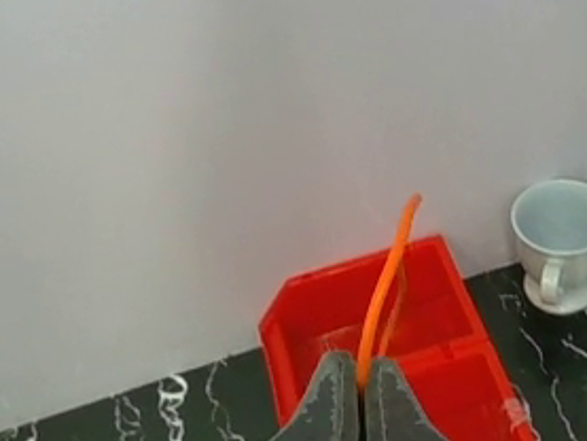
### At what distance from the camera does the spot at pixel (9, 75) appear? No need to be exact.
54 centimetres

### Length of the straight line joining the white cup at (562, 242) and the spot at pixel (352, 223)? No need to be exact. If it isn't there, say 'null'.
18 centimetres

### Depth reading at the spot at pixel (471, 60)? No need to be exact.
61 centimetres

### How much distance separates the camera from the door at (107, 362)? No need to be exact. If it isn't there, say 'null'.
null

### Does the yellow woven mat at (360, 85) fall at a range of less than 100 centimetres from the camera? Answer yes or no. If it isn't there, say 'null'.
null

